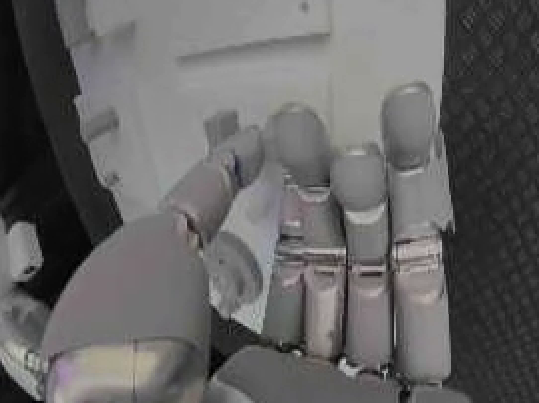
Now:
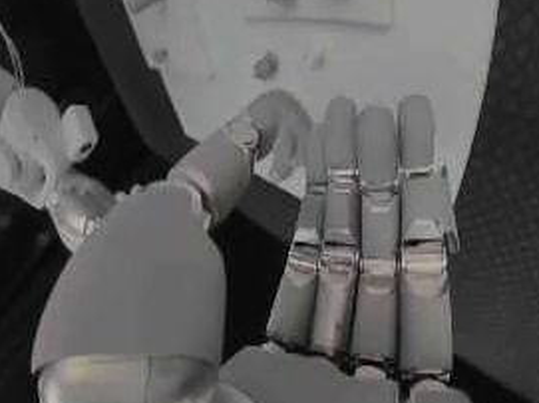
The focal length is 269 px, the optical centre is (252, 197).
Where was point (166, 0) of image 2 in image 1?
[118, 130]
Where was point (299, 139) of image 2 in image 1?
[245, 279]
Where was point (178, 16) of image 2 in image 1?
[130, 150]
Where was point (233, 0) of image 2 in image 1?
[183, 146]
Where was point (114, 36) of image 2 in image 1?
[69, 144]
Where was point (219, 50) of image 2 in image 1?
[169, 188]
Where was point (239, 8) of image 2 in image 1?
[188, 155]
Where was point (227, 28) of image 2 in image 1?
[177, 170]
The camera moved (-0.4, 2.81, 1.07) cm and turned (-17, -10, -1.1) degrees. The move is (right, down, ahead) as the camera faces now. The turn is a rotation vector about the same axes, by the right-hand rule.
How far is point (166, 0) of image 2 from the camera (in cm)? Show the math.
In image 1: (118, 130)
Lens distortion: too large to triangulate
Depth by eye: about 23.3 cm
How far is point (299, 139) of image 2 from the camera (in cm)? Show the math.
In image 1: (245, 279)
Lens distortion: too large to triangulate
Depth by eye: about 21.3 cm
